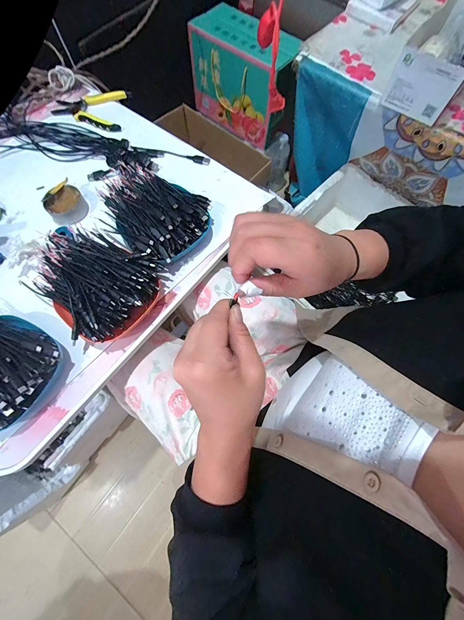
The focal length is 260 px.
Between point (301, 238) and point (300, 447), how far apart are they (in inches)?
7.34

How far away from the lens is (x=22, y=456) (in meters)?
0.34

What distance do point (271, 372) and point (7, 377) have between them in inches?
13.47

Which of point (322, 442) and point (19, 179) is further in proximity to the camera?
point (19, 179)

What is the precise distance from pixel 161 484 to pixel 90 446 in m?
0.24

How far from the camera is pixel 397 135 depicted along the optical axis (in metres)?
0.59

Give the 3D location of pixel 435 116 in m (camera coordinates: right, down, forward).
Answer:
(0.403, -0.383, 0.520)

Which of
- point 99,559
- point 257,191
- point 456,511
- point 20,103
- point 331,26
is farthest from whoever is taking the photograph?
point 99,559

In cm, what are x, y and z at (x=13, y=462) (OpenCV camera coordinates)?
(-27.8, 19.4, 33.3)

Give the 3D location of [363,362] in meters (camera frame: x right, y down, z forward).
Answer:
(0.129, 0.052, 0.257)

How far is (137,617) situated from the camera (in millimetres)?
675

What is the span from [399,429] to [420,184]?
67.4cm

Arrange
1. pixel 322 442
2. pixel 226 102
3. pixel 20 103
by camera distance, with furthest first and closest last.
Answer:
pixel 226 102 → pixel 20 103 → pixel 322 442

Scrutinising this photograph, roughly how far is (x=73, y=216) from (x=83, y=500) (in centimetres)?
78.5

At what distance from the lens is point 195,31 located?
74.6cm

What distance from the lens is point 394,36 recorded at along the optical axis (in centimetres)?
63.1

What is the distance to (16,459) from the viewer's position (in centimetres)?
33.5

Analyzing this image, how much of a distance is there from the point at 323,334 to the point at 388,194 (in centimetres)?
60.5

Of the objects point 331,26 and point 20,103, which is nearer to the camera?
point 20,103

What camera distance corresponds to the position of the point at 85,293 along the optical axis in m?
0.35

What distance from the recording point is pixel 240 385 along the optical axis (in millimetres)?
202

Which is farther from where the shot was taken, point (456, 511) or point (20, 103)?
point (20, 103)

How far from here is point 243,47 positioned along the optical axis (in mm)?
711
